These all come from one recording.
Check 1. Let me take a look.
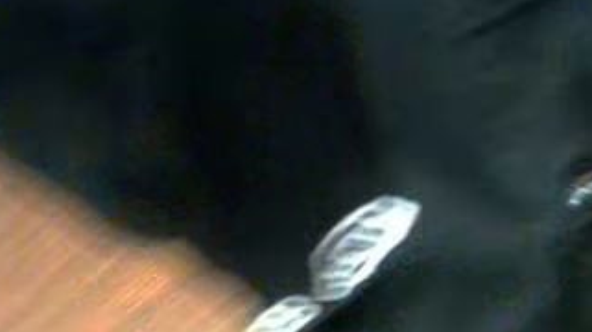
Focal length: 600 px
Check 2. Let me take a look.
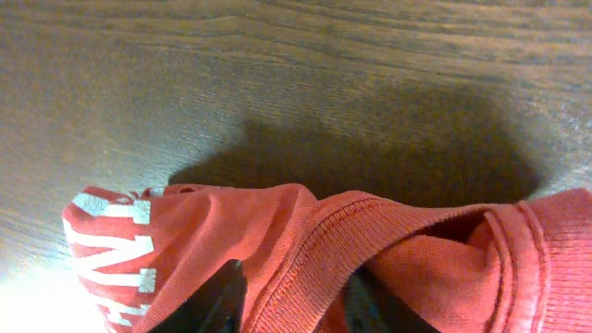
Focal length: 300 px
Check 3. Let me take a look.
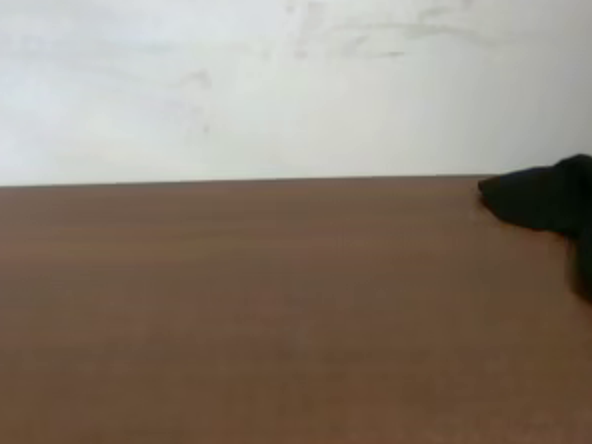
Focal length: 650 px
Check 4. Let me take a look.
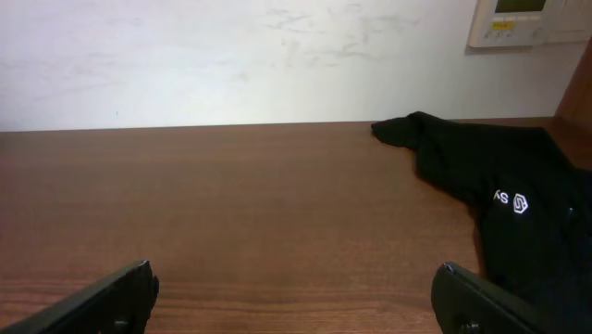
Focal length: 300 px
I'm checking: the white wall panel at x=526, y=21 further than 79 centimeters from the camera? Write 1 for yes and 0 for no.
0
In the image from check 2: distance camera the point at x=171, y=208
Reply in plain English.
That's 11.3 centimeters.
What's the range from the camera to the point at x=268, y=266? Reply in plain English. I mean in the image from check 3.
Looks like 47.9 centimeters.
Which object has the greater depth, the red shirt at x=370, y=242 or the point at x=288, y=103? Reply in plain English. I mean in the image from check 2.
My answer is the point at x=288, y=103.
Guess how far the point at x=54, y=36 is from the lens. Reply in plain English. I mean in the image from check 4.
Somewhere near 53.3 centimeters.
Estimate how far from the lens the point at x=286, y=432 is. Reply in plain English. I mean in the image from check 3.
The depth is 32.8 centimeters.
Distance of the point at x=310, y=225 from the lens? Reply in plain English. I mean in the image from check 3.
About 53.8 centimeters from the camera.
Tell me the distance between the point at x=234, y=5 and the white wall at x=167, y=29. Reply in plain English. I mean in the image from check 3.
My estimate is 6.2 centimeters.
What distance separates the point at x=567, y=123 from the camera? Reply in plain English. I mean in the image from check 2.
I'd say 10.0 centimeters.
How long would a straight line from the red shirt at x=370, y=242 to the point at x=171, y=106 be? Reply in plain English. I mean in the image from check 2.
I'd say 12.7 centimeters.
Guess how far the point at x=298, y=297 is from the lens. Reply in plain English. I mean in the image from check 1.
14.2 centimeters, roughly.
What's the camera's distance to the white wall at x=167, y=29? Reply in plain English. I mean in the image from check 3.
Close to 56.7 centimeters.
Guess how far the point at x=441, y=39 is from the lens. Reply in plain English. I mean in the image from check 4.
The point at x=441, y=39 sits about 54.0 centimeters away.
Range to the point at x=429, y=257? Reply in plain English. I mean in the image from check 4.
Roughly 30.8 centimeters.
